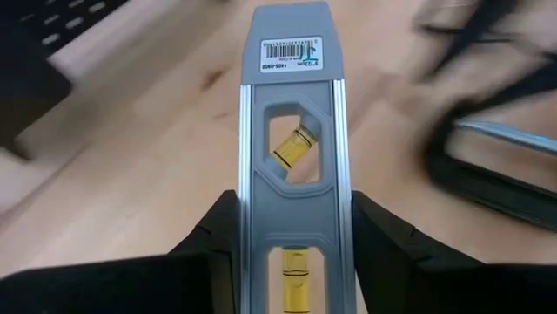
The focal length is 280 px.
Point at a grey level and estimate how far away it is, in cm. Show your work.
Position in the image: (297, 215)
Opposite edges: (240, 159), (347, 158)
Apparent size = √((347 - 240)² + (159 - 158)²) = 107 px
Real size ≈ 3.7 cm
Depth = focal length · real size / apparent size = 280 · 3.7 / 107 = 9.7 cm
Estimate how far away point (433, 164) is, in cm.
22.3
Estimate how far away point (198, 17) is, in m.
0.300
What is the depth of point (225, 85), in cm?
26.7
